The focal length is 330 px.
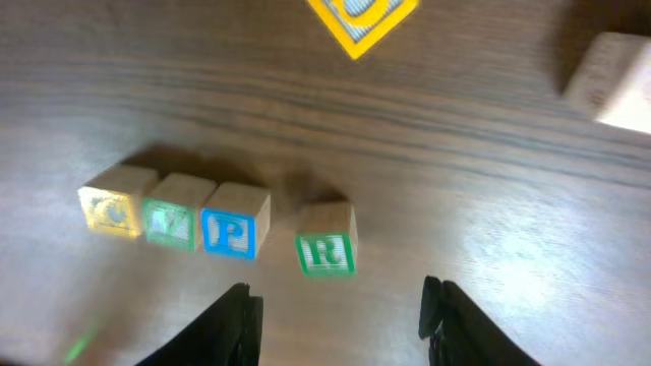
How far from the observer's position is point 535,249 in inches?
7.53

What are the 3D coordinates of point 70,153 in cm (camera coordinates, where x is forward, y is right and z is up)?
(20.4, -15.7, 1.8)

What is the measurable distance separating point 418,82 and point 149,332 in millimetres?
297

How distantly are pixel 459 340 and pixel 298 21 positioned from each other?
0.463 feet

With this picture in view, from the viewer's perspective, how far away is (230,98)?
0.172m

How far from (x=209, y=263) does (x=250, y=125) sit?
0.370 ft

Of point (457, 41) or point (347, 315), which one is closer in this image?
point (457, 41)

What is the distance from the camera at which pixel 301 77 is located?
16.2 cm

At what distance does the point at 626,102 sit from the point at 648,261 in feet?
0.403

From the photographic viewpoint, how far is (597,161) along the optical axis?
0.162 metres

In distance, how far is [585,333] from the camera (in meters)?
0.217

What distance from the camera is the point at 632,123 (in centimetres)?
12.4

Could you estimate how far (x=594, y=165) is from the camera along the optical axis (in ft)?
0.535

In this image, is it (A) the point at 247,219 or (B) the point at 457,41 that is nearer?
(B) the point at 457,41

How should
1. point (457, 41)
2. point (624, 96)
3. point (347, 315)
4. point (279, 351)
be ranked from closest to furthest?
1. point (624, 96)
2. point (457, 41)
3. point (347, 315)
4. point (279, 351)

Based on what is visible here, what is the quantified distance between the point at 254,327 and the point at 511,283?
188 mm

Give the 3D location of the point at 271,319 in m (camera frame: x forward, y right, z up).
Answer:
(0.254, -0.040, -0.107)

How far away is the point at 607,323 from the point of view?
210 millimetres

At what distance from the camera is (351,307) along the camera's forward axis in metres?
0.235

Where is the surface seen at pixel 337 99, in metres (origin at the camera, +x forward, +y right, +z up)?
(0.165, 0.007, 0.041)

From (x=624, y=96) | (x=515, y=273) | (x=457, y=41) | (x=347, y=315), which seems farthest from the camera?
(x=347, y=315)

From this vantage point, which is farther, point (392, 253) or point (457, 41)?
point (392, 253)

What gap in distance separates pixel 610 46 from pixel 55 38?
0.254m
